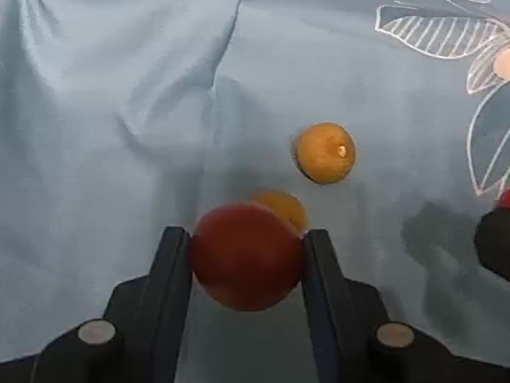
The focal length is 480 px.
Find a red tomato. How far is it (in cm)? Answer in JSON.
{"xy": [247, 267], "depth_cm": 11.0}
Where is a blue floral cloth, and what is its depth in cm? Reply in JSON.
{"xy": [64, 51], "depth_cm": 21.5}
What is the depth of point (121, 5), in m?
0.224
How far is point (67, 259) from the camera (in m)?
0.170
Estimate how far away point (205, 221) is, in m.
0.117
